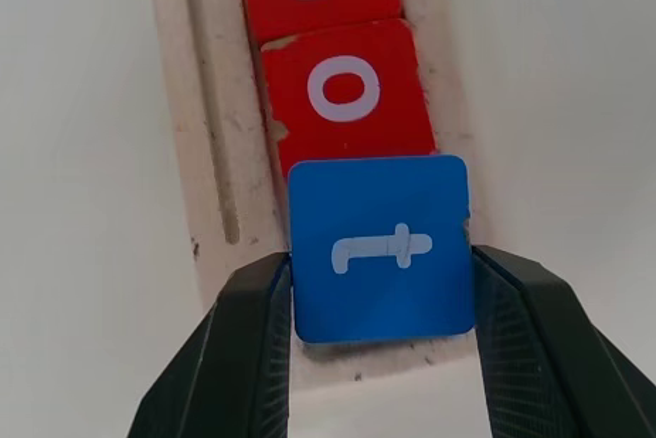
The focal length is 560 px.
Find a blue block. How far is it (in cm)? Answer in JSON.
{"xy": [381, 254], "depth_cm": 9.5}
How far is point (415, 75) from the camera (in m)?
0.111
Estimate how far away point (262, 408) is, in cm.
6.3
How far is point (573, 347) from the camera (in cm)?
6.6
